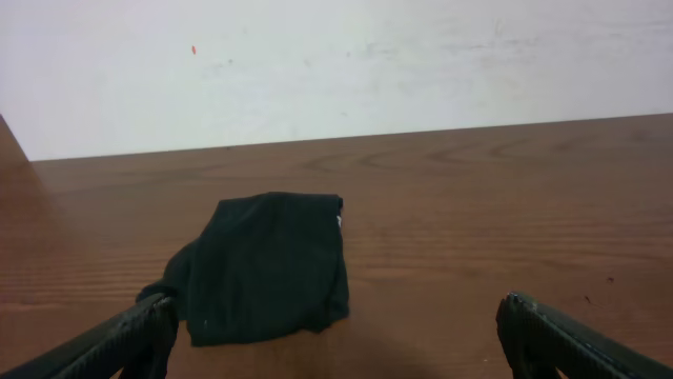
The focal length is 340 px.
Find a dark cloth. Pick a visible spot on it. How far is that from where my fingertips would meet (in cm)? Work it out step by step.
Where the fingertips would meet: pixel (336, 311), depth ~ 9.5 cm
Dark cloth: pixel (256, 282), depth ~ 30.8 cm
Ahead = object depth - fingertip depth = 30.8 - 9.5 = 21.3 cm
Right of the fingertips ~ -7.5 cm
Down from the fingertips ~ 5.0 cm
Distance = sqrt(ahead**2 + right**2 + down**2) = sqrt(21.3**2 + (-7.5)**2 + 5.0**2) = 23.1 cm
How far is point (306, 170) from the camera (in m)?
0.520
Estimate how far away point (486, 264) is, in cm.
32.9
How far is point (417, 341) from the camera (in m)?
0.265
